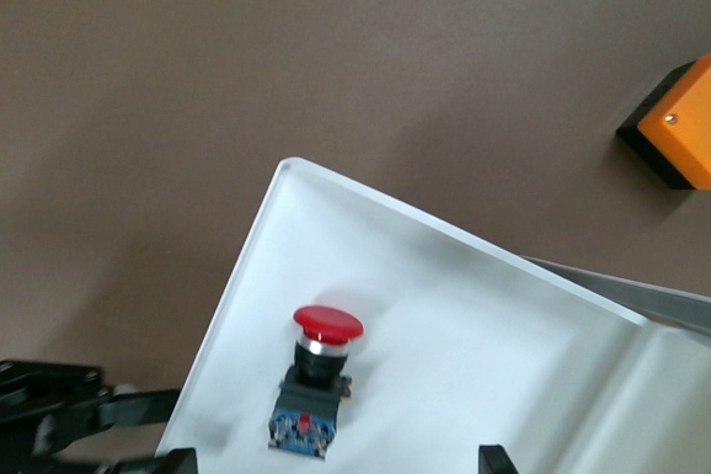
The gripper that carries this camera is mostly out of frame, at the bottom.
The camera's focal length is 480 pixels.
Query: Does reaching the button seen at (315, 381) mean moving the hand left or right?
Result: left
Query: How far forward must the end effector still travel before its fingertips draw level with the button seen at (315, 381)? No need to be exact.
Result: about 9 cm
